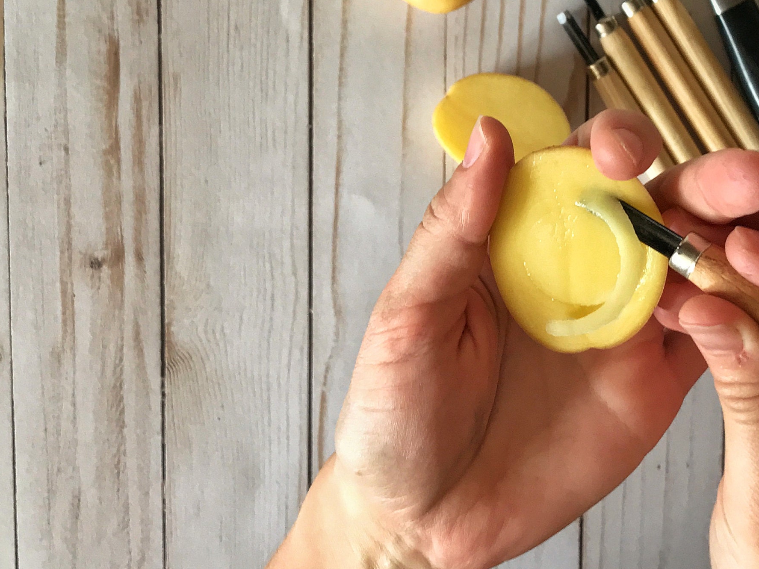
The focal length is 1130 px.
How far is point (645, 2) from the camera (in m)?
0.560
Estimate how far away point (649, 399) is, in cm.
45.5
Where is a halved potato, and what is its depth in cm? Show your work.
Position in the image: (573, 251)
Opposite edges: (540, 151), (604, 346)
Size in the image = sqrt((604 - 540)**2 + (346 - 151)**2) = 205 px
Actual size ~ 7.4 cm
Depth = focal length * actual size / size in the image = 1130 * 7.4 / 205 = 40.8 cm
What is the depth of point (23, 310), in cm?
59.9
